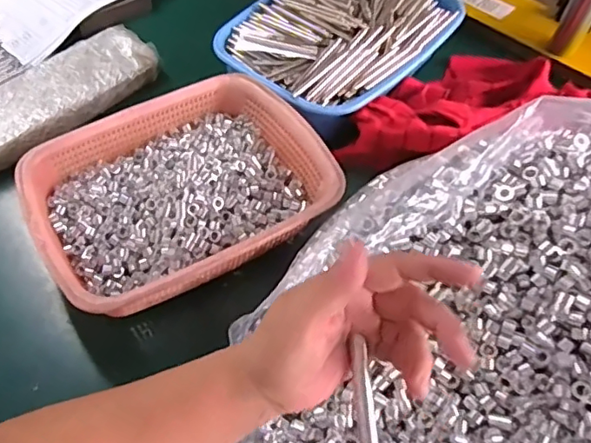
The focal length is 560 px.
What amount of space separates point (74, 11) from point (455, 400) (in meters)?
0.657

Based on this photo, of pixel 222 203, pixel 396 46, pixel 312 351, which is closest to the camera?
pixel 312 351

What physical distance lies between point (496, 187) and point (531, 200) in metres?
0.026

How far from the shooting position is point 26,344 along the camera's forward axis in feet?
1.599

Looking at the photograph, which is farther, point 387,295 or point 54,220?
point 54,220

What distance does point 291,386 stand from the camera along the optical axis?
0.354m

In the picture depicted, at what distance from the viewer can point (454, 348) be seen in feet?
1.154

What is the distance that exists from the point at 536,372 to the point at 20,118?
0.564m

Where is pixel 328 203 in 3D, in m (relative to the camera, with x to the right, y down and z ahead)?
(0.028, -0.017, 0.546)

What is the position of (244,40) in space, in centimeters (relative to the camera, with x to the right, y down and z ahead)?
(-6.2, -21.8, 66.6)

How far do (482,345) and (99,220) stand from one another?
0.355 metres

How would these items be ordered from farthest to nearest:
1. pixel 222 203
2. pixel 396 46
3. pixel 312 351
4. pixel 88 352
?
pixel 396 46
pixel 222 203
pixel 88 352
pixel 312 351

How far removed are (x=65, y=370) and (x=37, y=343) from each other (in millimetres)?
37

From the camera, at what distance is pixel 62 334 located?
49.7cm

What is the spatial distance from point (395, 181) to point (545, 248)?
12.4cm

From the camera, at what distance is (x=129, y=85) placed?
0.681 metres

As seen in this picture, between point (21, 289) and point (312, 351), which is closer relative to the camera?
point (312, 351)

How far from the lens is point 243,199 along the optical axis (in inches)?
22.50

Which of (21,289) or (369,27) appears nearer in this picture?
(21,289)

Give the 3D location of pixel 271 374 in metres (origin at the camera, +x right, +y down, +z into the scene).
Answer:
(-0.016, 0.092, 0.347)

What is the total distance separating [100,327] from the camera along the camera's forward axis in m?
0.509

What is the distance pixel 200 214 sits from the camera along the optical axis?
54.6cm

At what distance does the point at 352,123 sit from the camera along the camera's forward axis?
0.631 m
